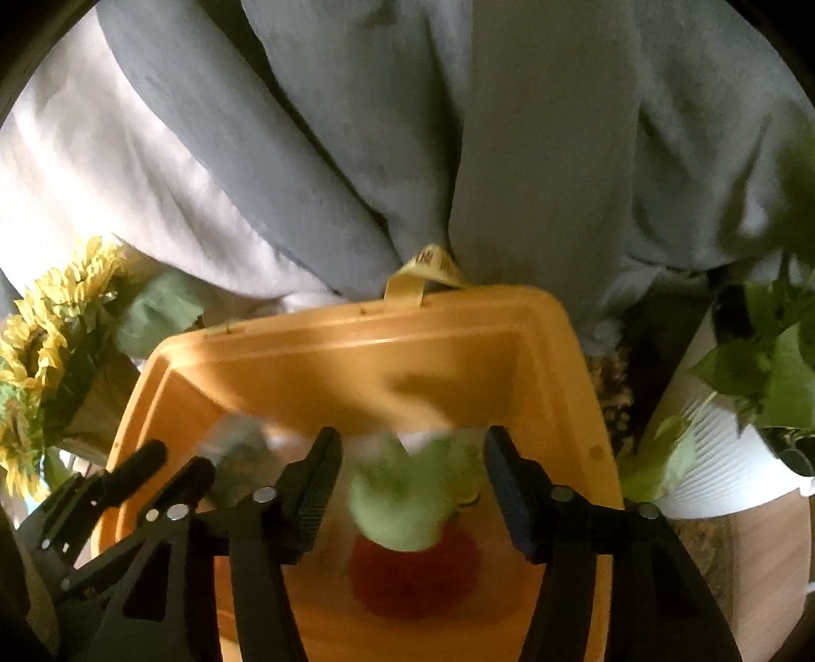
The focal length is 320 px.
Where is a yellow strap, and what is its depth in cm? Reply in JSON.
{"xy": [434, 265], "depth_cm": 15.0}
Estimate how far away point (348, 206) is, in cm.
17.8
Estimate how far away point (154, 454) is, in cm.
12.8
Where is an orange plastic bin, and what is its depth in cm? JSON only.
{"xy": [479, 357], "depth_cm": 18.2}
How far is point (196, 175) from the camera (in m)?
0.21
